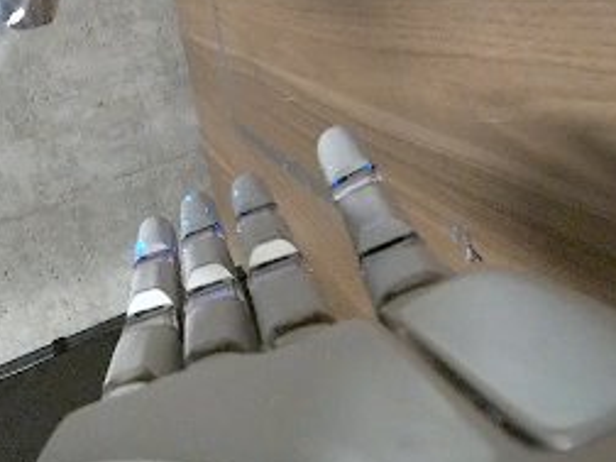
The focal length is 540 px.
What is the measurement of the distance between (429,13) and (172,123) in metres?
0.647

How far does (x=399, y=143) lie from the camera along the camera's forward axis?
0.360 m

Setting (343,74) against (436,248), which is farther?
(343,74)

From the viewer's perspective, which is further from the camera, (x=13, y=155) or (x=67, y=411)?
(x=13, y=155)

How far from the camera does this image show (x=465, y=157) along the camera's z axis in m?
0.309

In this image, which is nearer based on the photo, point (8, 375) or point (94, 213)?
point (8, 375)

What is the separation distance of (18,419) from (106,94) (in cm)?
47.7

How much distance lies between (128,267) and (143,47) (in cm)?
35.0

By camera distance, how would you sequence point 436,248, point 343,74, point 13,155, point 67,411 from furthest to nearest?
point 13,155 → point 67,411 → point 343,74 → point 436,248

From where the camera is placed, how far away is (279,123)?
0.536m

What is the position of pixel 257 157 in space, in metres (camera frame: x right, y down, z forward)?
(-0.058, -0.076, 0.629)

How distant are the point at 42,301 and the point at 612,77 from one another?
87.0 cm

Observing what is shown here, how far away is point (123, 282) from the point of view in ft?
3.063

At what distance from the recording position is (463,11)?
0.280 meters

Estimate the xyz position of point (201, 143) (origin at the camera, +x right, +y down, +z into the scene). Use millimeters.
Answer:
(-175, -135, 901)

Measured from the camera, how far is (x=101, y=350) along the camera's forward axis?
31.78 inches

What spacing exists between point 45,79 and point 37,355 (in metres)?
0.417

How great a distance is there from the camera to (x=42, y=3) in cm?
21.0

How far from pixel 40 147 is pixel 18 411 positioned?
381mm

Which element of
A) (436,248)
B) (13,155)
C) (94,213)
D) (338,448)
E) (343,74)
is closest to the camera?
(338,448)

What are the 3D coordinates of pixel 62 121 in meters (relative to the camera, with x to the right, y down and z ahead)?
(-0.384, -0.164, 0.799)

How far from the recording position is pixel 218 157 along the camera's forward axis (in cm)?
81.5

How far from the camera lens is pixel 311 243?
546 mm
